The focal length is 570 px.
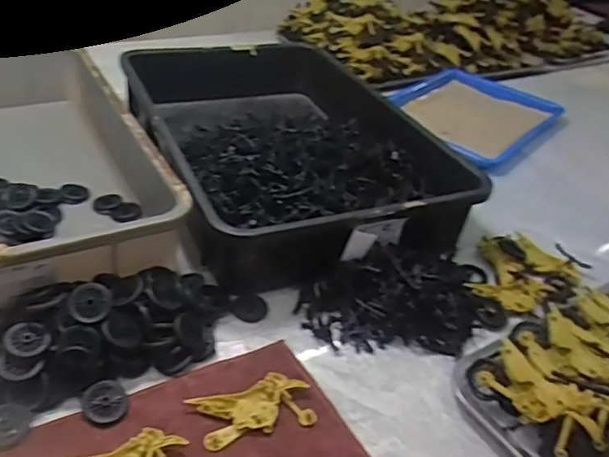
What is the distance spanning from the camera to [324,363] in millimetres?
575

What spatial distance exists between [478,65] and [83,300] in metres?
1.091

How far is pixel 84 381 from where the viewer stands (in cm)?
49.6

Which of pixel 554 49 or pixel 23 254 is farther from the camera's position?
pixel 554 49

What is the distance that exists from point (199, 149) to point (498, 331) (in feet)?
1.504

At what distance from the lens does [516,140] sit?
1037 millimetres

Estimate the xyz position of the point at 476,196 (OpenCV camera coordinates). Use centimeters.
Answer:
(20.8, -3.9, 70.7)

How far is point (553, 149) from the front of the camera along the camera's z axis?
1.028 metres

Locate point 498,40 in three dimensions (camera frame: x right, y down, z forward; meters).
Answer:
(0.448, -0.438, 1.363)

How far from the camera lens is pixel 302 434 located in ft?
1.622

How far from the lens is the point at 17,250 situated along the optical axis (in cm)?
50.4

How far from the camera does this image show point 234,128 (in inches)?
32.25

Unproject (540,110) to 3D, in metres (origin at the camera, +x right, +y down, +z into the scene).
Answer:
(0.449, -0.225, 1.125)

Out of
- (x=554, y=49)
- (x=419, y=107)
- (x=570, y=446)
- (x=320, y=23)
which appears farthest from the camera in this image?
(x=554, y=49)

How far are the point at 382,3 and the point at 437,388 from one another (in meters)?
0.925

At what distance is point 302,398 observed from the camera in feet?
1.699

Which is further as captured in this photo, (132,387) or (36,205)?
(36,205)

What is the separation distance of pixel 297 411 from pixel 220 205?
0.299m

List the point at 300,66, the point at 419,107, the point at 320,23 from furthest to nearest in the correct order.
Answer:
the point at 320,23 → the point at 419,107 → the point at 300,66

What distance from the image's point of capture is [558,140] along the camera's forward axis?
1.062 meters

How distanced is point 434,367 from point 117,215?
41.9 centimetres

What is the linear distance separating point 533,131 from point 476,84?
221 mm

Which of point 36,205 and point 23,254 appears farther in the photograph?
point 36,205
